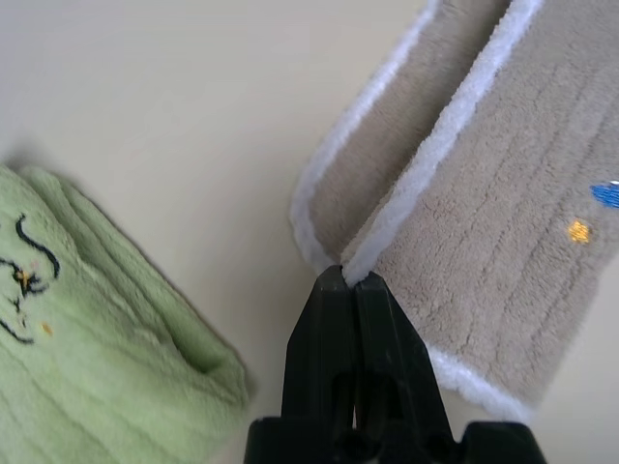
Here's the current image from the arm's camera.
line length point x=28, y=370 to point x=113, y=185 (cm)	9.9
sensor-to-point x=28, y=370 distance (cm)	15.8
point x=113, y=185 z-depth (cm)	20.9
